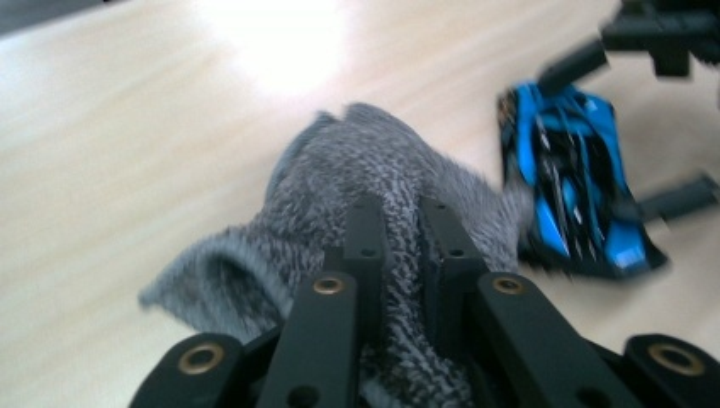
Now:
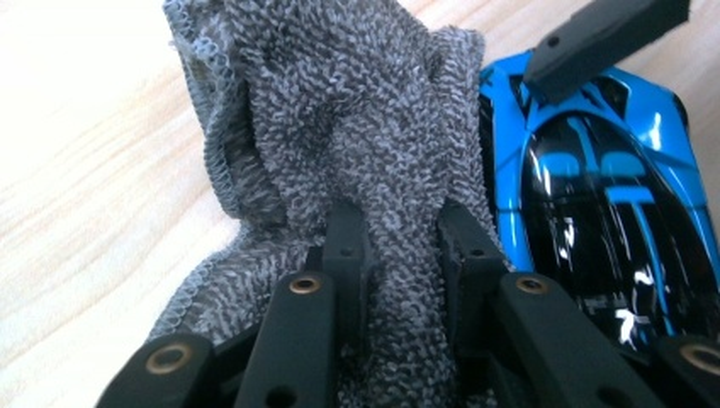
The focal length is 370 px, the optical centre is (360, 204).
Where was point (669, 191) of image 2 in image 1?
[600, 138]
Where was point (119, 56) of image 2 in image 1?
[331, 62]
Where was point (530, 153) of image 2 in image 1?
[535, 117]
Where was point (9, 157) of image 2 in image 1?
[278, 97]
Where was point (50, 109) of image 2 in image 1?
[297, 80]
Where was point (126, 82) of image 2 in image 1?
[334, 73]
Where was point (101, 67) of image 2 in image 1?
[321, 65]
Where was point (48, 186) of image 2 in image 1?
[296, 111]
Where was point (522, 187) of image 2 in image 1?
[530, 128]
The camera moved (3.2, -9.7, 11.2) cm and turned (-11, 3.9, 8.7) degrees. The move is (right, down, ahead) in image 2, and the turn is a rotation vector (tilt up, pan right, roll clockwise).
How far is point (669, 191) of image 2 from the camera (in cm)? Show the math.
Match in image 1: (600, 138)
Lens distortion: small
Corrected for the turn = (600, 138) rotated by (11, -3.9, -8.7) degrees = (561, 30)
Parallax in y = 30 - 191 = -161 px
Pixels from centre = 30 - 204 = -174 px
Depth = (focal length × move down - pixels from centre × move ahead) / parallax = (370 × (-9.7) - (-174) × 11.2) / (-161) = (-3589 - (-1948.8)) / (-161) = -1640.2 / (-161) = 10.2 cm
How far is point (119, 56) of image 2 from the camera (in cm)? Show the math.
Match in image 1: (331, 62)
Lens distortion: small
Corrected for the turn = (331, 62) rotated by (11, -3.9, -8.7) degrees = (272, -20)
Parallax in x = 272 - 119 = 153 px
Pixels from centre = 272 - 360 = -88 px
Depth = (focal length × move right - pixels from centre × move ahead) / parallax = (370 × 3.2 - (-88) × 11.2) / 153 = (1184 - (-985.6)) / 153 = 2169.6 / 153 = 14.2 cm
